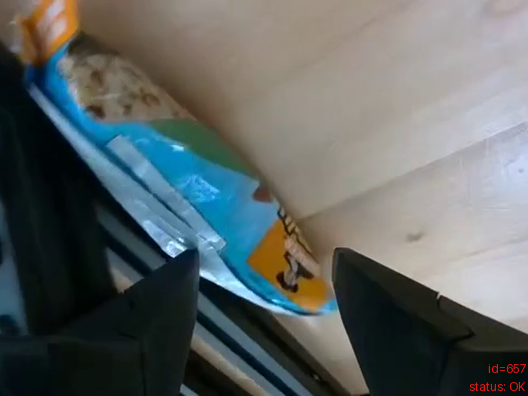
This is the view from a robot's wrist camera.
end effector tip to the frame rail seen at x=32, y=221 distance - 6.3 cm
